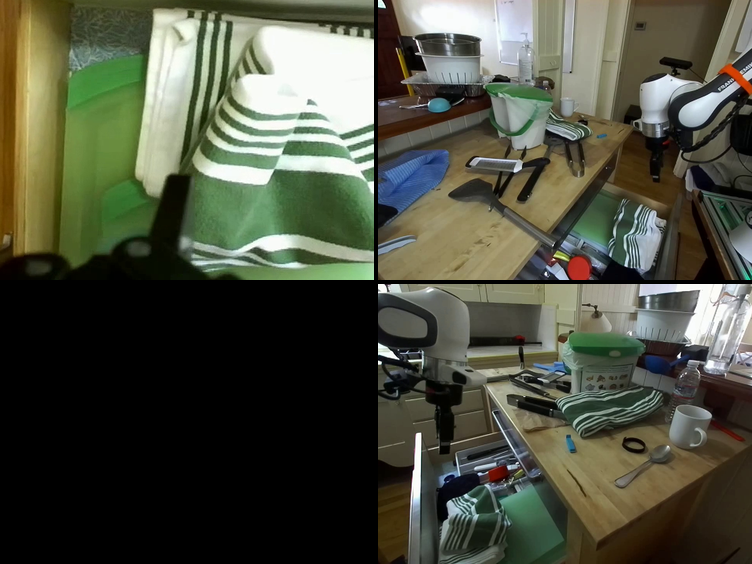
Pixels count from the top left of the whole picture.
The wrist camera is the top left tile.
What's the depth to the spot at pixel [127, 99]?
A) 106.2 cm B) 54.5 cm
B)
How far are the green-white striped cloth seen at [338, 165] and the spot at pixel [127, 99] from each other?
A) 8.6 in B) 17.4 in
A)
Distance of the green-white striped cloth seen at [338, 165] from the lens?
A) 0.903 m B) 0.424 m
B)
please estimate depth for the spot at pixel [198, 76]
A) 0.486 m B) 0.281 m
A)
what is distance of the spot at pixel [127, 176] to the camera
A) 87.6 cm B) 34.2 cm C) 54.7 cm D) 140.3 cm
C)
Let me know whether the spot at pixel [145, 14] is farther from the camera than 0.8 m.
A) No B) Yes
A)
